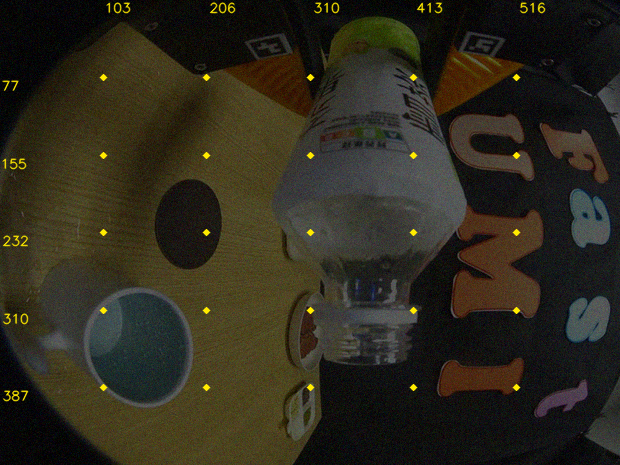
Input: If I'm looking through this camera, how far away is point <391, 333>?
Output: 2.7in
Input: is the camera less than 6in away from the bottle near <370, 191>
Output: Yes
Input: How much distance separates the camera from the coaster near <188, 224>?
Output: 10.9in
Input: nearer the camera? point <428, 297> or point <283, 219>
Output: Point <283, 219>
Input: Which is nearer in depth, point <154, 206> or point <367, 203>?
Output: Point <367, 203>
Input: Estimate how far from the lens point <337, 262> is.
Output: 3.0in
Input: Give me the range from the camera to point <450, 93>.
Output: 3.7in
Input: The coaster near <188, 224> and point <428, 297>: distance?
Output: 24.3in
